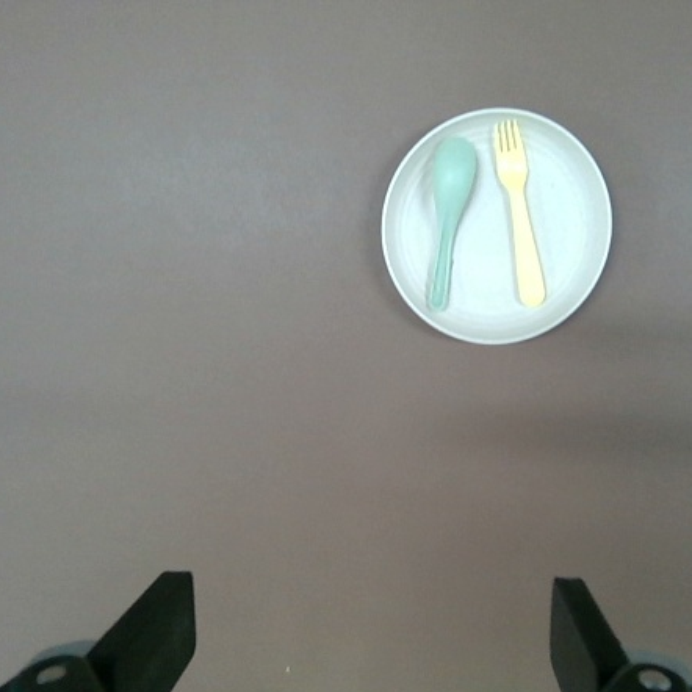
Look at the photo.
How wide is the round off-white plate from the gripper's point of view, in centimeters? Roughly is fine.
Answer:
About 20 cm across.
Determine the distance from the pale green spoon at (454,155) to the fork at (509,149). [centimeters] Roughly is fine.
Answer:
5 cm
